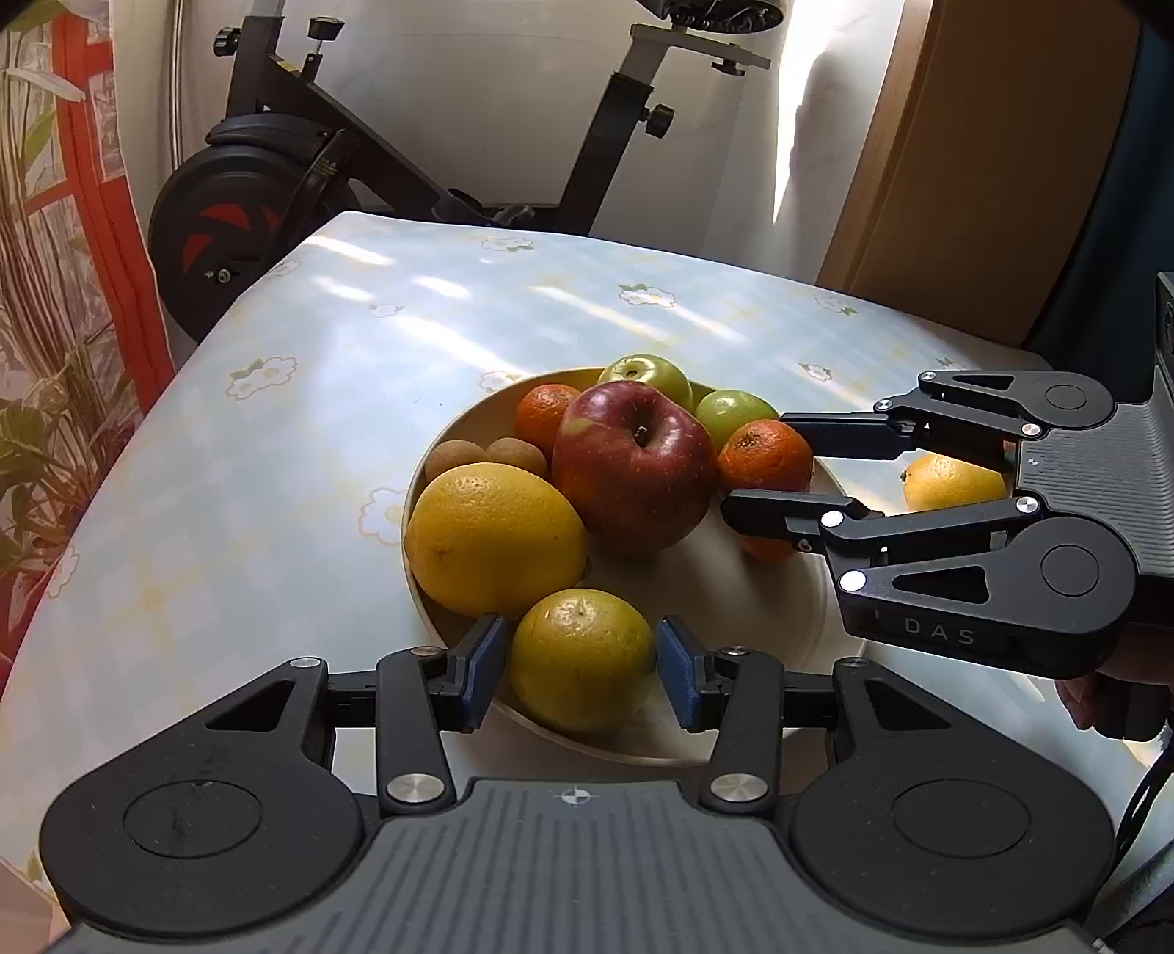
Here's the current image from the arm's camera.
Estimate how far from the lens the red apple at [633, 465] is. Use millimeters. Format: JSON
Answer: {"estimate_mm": 183}
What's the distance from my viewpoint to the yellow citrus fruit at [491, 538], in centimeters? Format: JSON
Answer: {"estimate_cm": 16.4}
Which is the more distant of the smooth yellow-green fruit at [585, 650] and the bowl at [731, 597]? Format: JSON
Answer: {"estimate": "bowl"}
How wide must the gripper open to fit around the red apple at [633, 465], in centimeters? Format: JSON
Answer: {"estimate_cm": 6.2}
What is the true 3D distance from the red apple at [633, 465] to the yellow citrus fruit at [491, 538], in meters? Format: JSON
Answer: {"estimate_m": 0.054}
